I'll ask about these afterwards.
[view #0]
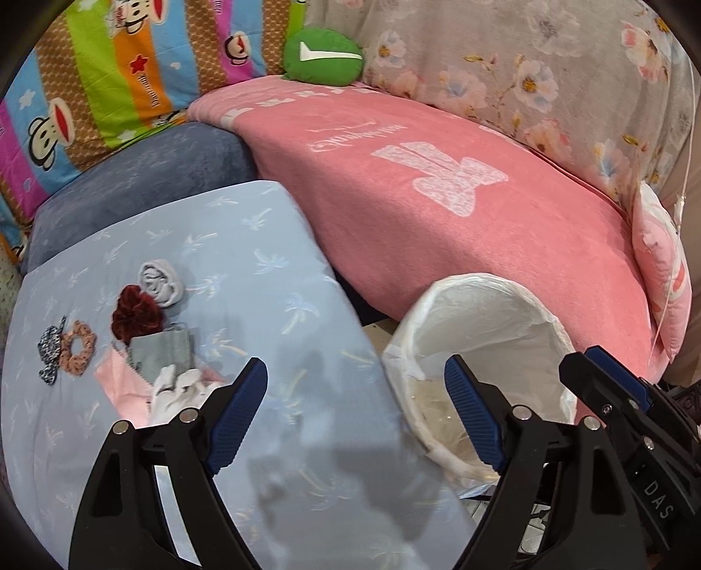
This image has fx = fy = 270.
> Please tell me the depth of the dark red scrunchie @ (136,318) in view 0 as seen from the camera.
21.1 centimetres
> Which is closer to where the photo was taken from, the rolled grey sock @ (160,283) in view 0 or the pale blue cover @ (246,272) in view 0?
the rolled grey sock
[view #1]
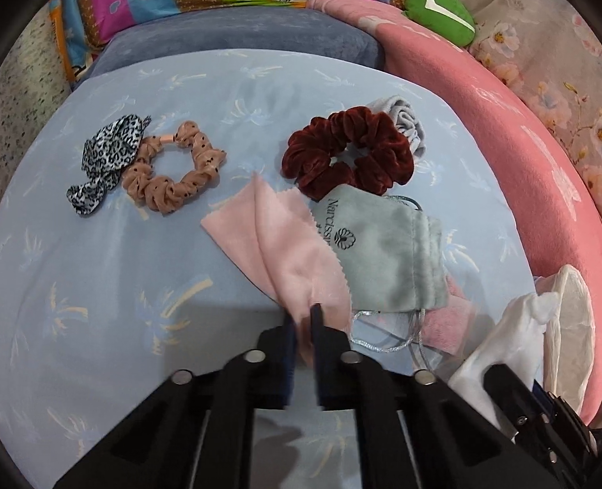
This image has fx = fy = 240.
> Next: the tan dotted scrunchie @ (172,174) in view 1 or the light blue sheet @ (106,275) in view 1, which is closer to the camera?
the light blue sheet
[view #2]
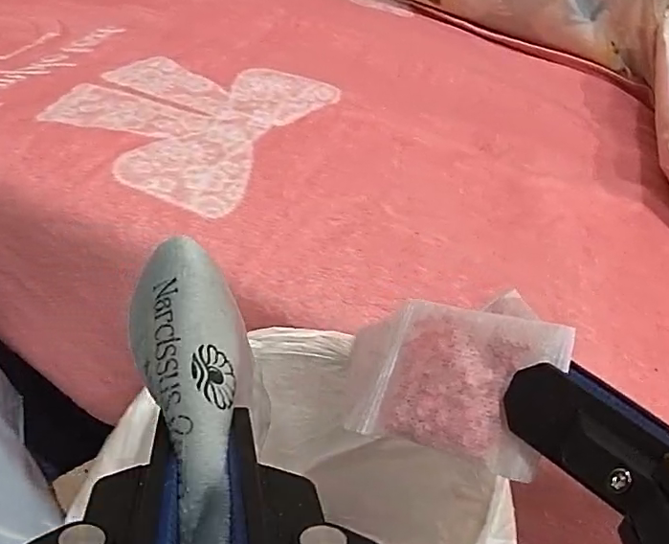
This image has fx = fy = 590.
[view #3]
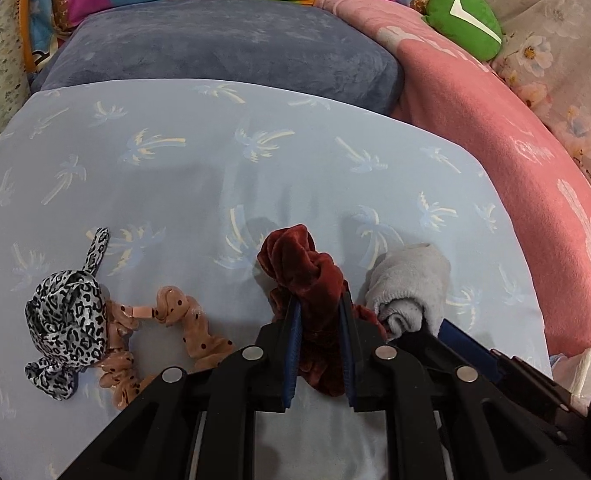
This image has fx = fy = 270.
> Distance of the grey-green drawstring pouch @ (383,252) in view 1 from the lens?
13.2 centimetres
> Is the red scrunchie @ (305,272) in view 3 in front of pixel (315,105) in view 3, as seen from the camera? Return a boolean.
true
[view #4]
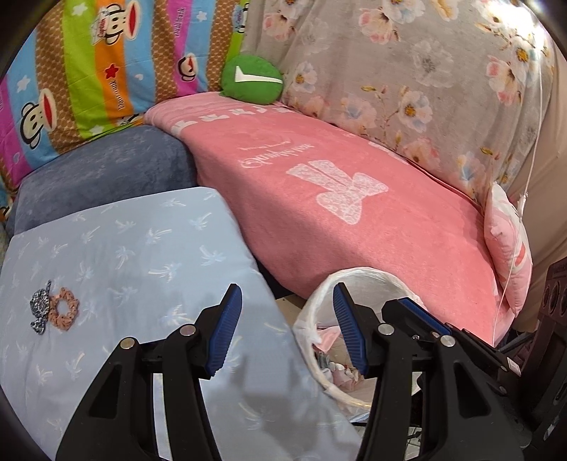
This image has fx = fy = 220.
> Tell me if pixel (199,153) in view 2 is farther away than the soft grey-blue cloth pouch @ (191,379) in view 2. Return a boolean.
true
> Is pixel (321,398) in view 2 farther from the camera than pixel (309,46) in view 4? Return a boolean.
false
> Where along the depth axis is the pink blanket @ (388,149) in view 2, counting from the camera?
54.4 centimetres
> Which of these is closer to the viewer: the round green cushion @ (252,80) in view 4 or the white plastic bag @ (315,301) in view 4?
the white plastic bag
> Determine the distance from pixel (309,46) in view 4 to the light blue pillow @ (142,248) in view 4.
109.3 centimetres
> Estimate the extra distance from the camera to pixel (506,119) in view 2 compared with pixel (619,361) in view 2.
23.6 centimetres
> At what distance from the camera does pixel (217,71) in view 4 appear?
88.8 centimetres
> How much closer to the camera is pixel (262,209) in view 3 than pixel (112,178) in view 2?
24.4 centimetres
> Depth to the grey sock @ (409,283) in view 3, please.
11.9 centimetres
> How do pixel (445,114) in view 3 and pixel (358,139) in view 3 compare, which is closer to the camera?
pixel (358,139) in view 3
